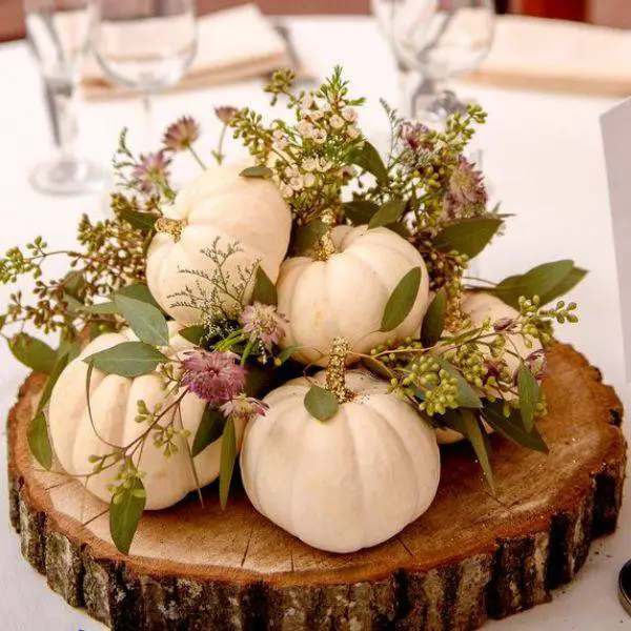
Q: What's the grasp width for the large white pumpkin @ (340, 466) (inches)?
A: Around 3.5 inches.
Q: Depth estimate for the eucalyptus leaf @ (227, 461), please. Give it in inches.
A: Around 30.6 inches.
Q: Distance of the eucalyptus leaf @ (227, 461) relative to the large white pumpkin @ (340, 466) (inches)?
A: Around 2.2 inches.
